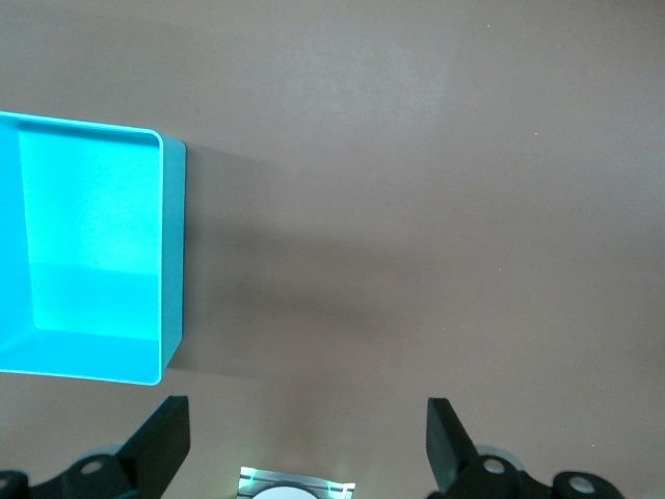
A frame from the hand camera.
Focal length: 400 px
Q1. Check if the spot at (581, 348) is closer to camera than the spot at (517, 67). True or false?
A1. false

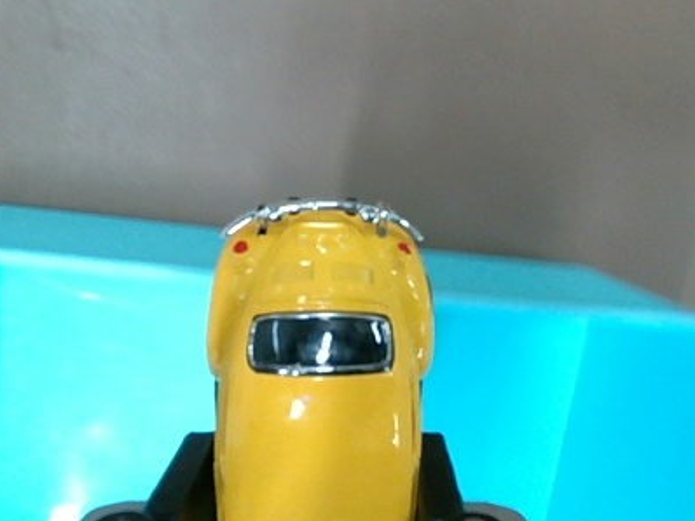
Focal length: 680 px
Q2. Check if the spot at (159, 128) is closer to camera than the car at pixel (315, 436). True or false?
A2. false

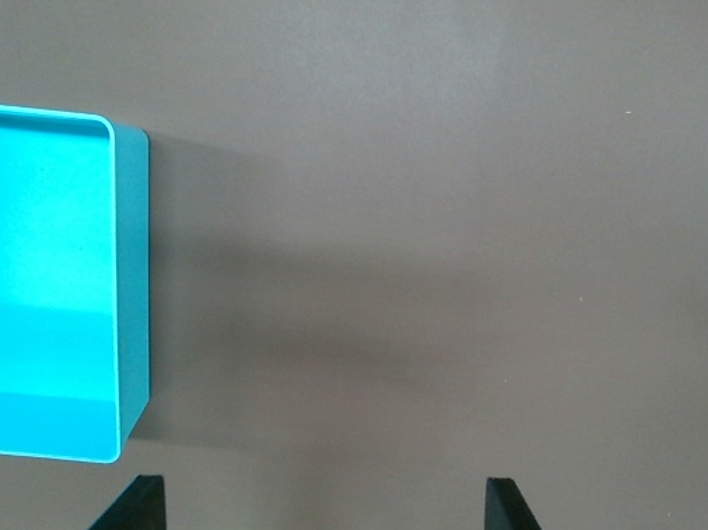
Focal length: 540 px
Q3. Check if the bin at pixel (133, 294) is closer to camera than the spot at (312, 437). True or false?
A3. true

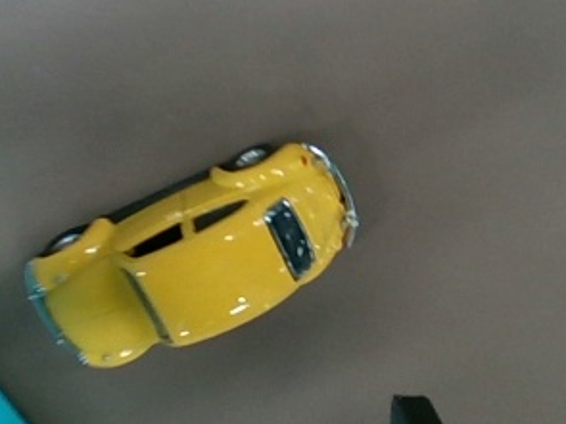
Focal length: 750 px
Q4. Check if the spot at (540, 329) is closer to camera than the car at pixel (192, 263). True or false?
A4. false

